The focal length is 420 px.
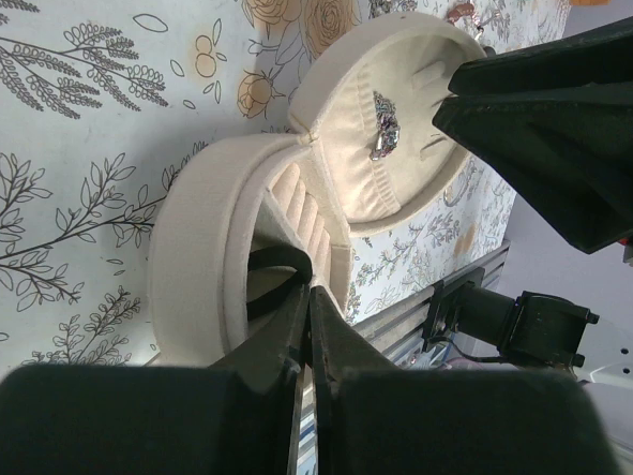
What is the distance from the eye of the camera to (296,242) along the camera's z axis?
0.142 m

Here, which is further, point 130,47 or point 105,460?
point 130,47

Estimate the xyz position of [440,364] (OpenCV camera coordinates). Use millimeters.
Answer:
(168, 171, 560)

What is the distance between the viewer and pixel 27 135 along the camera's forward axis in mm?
106

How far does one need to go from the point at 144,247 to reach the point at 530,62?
160 mm

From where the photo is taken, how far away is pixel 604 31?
147 millimetres

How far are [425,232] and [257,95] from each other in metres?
0.251

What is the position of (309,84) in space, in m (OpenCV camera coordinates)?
(-0.003, -0.057, 0.154)

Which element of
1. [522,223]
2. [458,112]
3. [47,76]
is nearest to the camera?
[47,76]

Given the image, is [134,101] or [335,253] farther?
[335,253]

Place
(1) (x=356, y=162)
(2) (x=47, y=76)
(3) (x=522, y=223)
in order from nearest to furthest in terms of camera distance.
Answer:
(2) (x=47, y=76), (1) (x=356, y=162), (3) (x=522, y=223)

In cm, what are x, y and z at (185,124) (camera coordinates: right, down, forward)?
(-4.5, -3.9, 14.4)

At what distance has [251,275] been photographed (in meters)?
0.141

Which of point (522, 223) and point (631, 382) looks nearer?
point (631, 382)

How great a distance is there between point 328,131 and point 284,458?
129 mm

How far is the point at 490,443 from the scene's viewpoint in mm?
31

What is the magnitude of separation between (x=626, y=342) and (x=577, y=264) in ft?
1.202

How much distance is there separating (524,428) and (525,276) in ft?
2.773

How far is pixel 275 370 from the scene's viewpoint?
7.6 centimetres

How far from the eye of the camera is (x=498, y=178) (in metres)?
0.557

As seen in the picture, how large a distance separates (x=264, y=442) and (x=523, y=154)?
0.484ft

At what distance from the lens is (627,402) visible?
674 mm

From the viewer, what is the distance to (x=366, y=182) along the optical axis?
0.657 ft
